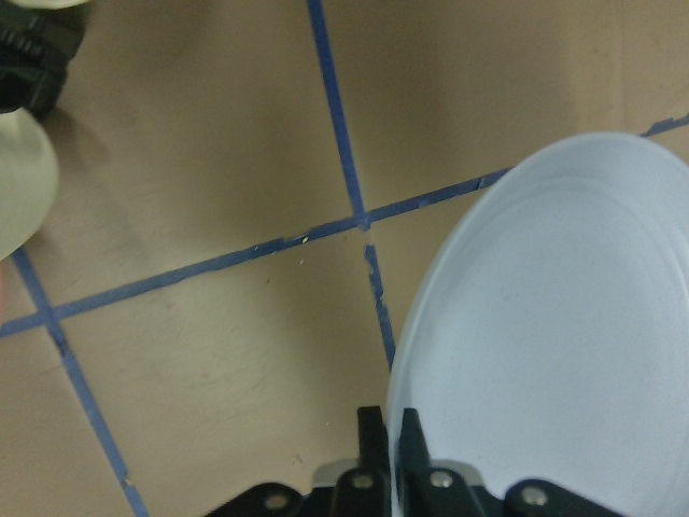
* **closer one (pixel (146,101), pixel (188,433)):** pixel (146,101)
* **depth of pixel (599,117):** 38.8cm
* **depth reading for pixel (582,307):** 19.8cm
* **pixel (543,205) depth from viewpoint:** 18.4cm
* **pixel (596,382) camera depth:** 20.7cm
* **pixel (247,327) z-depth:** 36.7cm
